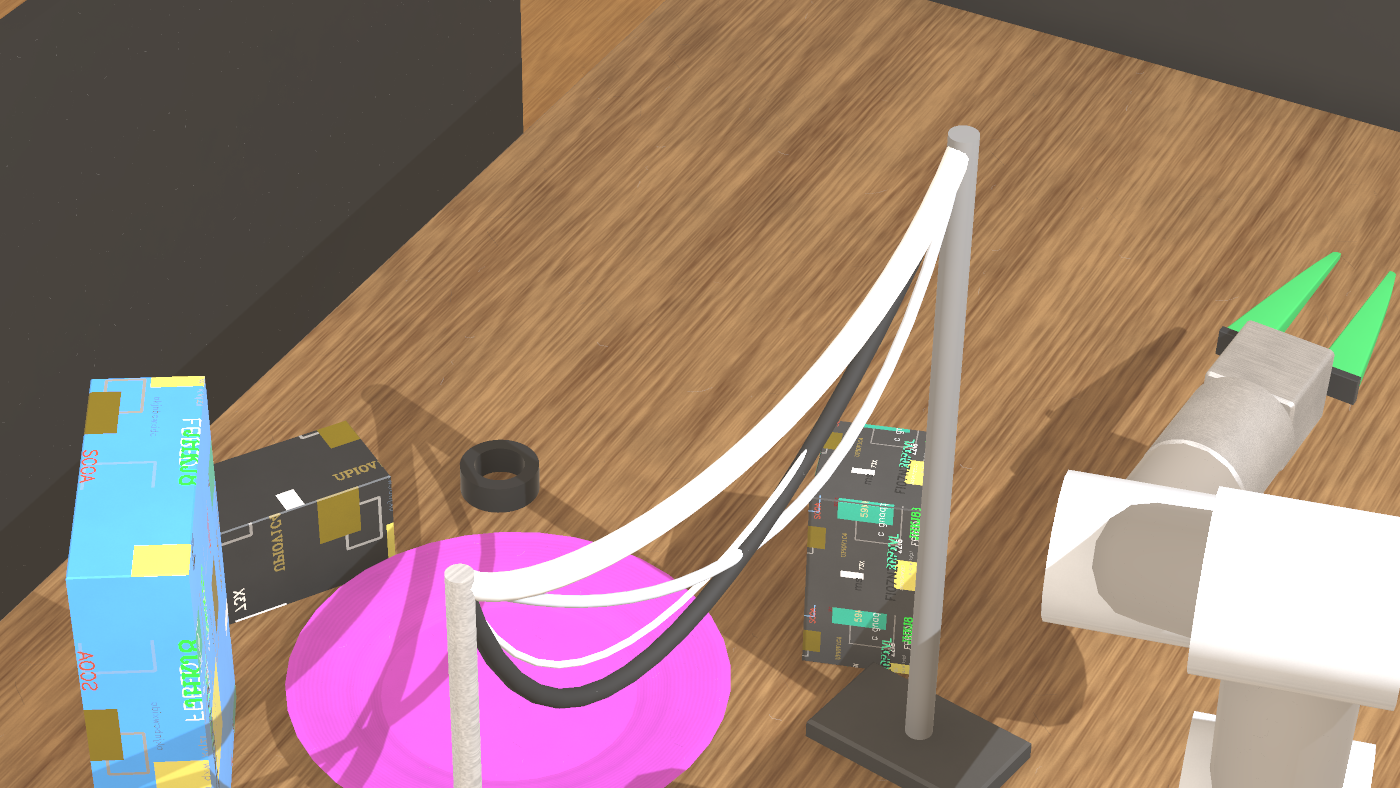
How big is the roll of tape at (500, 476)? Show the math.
True size ≈ 4.9 cm
Edge pixels: (460, 476), (538, 476)
Size in the image = 538 − 460 = 78 px
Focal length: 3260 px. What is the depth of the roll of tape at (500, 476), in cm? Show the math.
Distance from the camera = focal length × true size ÷ size in the image = 3260 × 4.9 ÷ 78 = 204.8 cm
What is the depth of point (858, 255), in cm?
228.5
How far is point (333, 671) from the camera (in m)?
1.919
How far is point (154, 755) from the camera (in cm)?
171.5
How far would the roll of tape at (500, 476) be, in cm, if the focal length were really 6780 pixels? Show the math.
Distance from the camera = focal length × true size ÷ size in the image = 6780 × 4.9 ÷ 78 = 425.9 cm
